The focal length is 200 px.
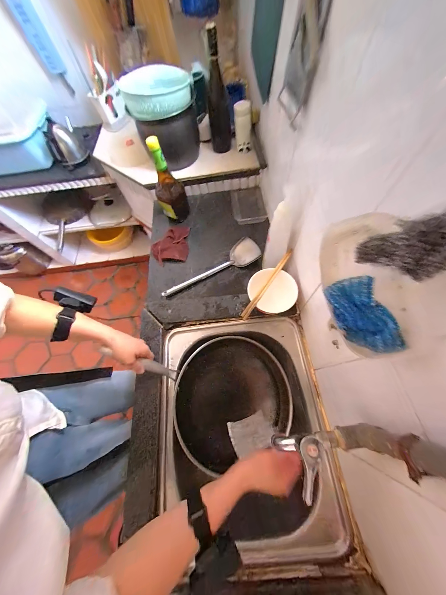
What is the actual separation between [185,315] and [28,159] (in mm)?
1184

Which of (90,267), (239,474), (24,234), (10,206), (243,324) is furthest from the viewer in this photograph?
(90,267)

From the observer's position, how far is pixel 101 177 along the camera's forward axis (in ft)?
3.07

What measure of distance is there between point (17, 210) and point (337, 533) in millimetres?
1896

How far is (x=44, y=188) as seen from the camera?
959mm

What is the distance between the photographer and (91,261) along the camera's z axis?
1515 mm

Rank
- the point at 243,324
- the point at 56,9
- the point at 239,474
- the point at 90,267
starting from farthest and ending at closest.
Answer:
the point at 90,267, the point at 56,9, the point at 243,324, the point at 239,474

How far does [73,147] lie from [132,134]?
34.2cm

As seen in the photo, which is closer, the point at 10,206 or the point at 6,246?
the point at 10,206

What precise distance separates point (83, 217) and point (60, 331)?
1198 millimetres

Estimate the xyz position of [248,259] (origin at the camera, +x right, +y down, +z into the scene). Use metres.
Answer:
(0.084, -0.125, 0.644)

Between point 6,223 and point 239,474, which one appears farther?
point 6,223

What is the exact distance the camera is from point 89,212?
3.998ft

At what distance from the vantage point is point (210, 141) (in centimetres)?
82.4

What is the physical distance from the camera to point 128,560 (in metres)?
0.26

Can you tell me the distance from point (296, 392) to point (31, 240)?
1759mm

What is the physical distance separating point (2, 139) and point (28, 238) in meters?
0.62

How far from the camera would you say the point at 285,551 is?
1.233ft

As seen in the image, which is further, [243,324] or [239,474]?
[243,324]

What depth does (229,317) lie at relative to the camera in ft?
1.85

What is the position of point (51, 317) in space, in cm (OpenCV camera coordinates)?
(-31.1, 3.6, 35.5)

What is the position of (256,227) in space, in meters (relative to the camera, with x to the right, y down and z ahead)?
(0.124, -0.258, 0.721)

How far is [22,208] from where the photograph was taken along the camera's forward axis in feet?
3.78
